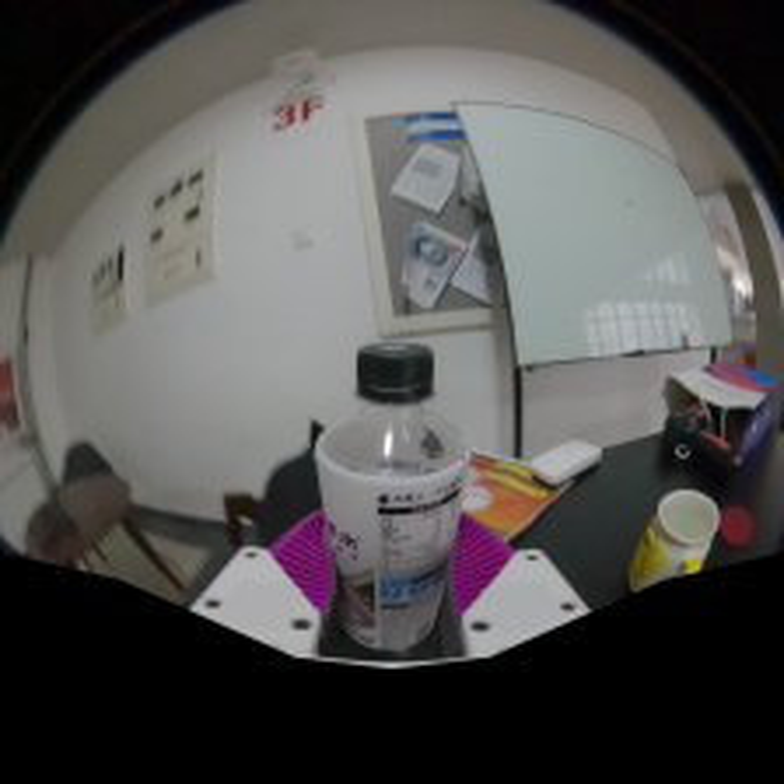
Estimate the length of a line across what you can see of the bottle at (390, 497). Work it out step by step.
Real size ≈ 4.7 cm
Opposite edges: (323, 497), (460, 497)
Size in the image = 460 − 323 = 137 px
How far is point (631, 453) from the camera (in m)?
0.407
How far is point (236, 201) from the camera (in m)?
1.060
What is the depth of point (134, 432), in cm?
140.4
